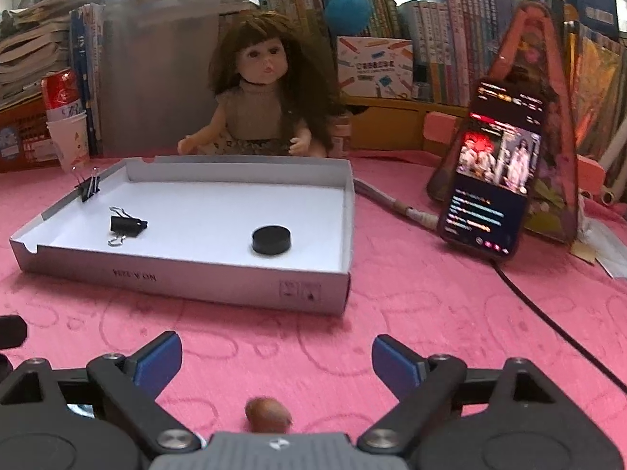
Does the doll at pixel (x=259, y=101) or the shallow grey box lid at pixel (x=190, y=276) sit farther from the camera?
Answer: doll
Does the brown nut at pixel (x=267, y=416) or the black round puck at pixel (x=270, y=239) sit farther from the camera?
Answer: black round puck
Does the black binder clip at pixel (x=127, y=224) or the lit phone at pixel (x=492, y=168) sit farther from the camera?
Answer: black binder clip
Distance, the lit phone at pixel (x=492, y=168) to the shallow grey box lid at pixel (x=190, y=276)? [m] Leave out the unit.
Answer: 0.273
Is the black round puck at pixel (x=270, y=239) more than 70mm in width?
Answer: No
